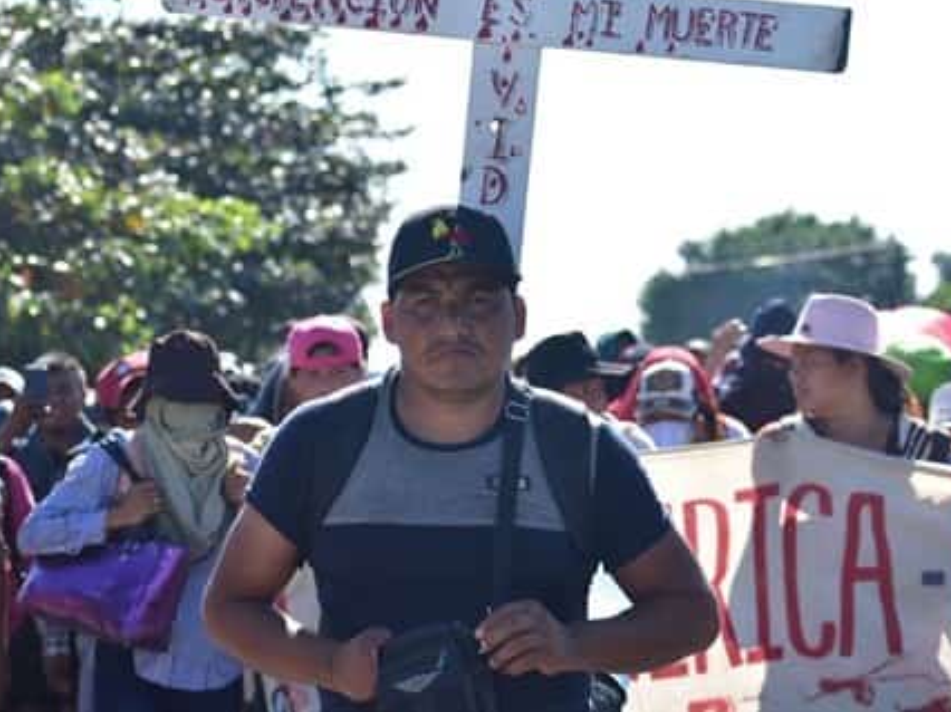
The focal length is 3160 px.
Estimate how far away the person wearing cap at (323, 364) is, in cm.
1015.6
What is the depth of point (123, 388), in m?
11.355
